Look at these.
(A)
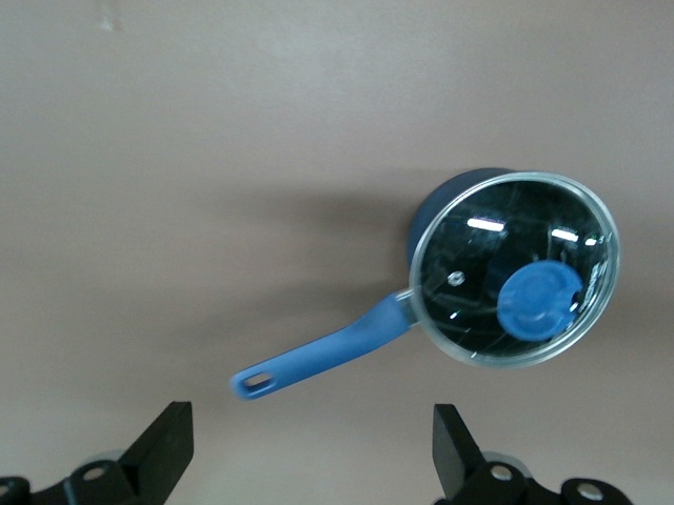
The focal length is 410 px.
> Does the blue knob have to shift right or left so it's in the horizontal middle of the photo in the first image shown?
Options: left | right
left
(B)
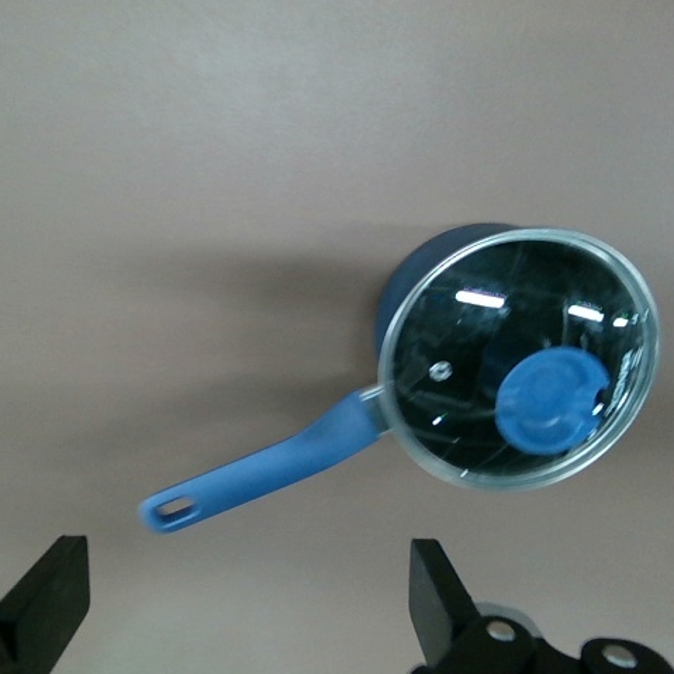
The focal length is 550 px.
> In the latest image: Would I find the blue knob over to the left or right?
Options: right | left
right
